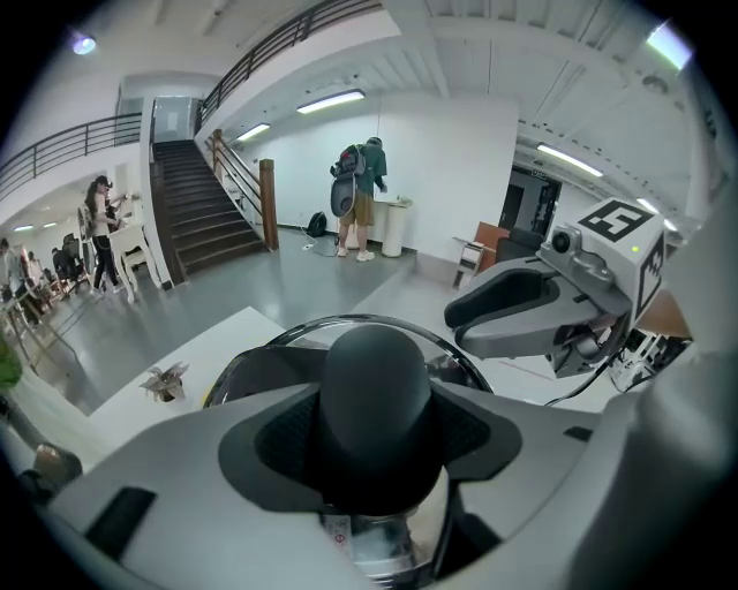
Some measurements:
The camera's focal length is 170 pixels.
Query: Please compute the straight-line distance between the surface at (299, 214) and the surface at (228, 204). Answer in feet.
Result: 4.7
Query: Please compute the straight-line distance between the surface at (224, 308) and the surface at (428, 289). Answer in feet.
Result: 7.4
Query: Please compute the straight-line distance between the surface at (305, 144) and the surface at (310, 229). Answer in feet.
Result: 5.7
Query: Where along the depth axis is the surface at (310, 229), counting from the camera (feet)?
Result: 10.1
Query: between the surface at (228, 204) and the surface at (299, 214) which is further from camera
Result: surface at (299, 214)
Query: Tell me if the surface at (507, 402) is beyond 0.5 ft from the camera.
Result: no
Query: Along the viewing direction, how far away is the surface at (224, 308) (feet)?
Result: 4.0
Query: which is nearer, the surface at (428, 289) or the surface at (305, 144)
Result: surface at (428, 289)
